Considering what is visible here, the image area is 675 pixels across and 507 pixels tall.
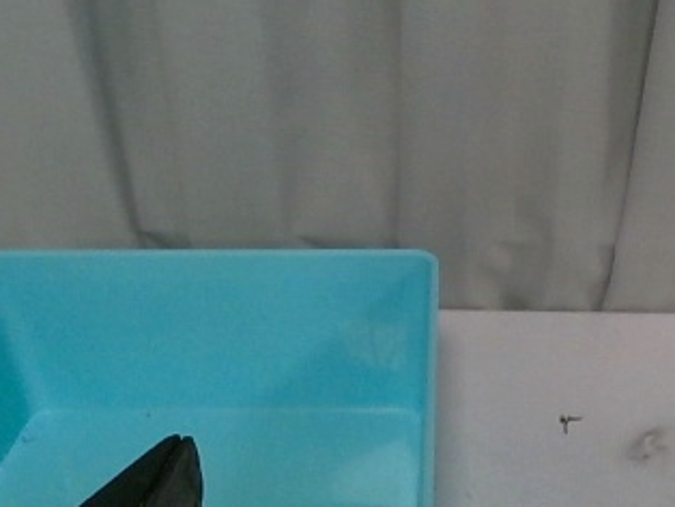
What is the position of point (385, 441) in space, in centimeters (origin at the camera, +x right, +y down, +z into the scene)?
(2.7, 10.3, 47.1)

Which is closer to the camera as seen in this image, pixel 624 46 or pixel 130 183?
pixel 624 46

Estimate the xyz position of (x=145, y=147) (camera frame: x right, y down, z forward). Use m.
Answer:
(-0.112, -0.063, 0.529)

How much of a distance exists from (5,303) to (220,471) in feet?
0.476

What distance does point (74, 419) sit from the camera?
0.507 metres

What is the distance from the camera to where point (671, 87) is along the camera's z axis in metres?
0.453

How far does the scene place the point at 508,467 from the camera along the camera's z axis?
0.453 metres

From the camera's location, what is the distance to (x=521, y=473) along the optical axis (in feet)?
1.468

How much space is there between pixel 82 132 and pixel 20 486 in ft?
0.645

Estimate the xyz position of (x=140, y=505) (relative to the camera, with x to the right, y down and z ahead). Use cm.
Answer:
(-1.9, 2.5, 8.7)

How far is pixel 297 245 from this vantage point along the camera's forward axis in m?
0.555

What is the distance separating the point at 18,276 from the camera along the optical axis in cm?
47.3

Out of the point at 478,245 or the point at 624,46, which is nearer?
the point at 624,46

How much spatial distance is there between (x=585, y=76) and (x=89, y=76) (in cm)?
27.4

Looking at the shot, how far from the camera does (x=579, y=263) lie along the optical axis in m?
0.543

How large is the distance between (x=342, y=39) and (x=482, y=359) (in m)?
0.212

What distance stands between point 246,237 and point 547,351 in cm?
20.4

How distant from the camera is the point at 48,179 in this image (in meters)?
0.540

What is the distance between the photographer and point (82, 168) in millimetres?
530

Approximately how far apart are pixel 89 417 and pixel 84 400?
0.034ft
